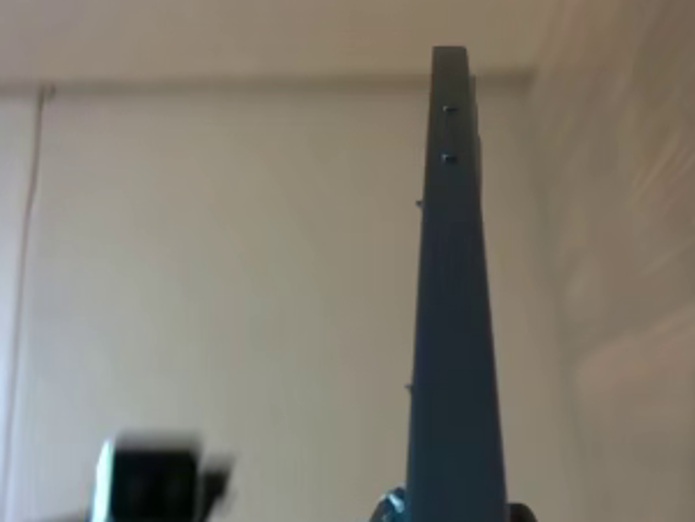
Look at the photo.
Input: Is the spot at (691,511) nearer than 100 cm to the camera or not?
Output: yes
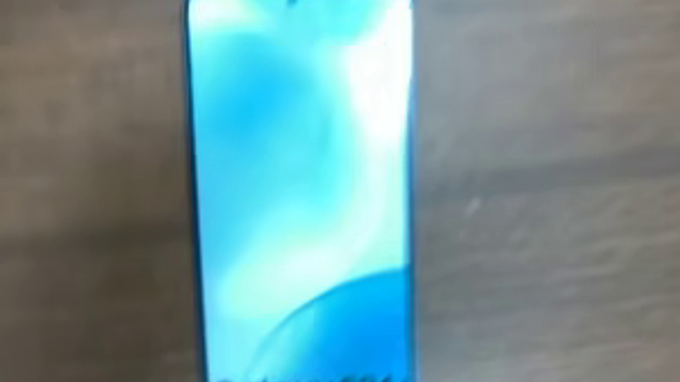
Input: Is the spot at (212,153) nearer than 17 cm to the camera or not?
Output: no
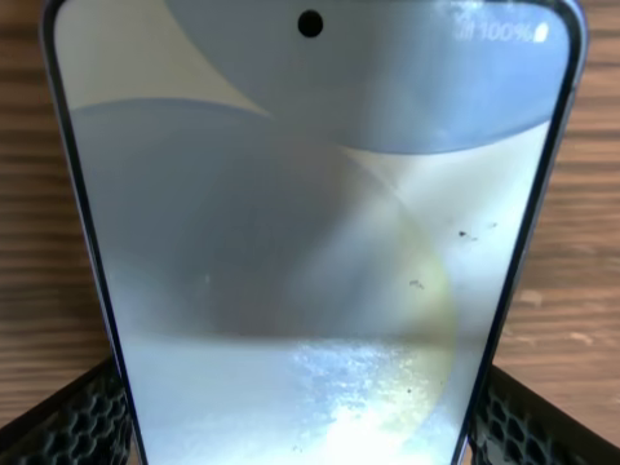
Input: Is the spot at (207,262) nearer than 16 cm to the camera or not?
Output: yes
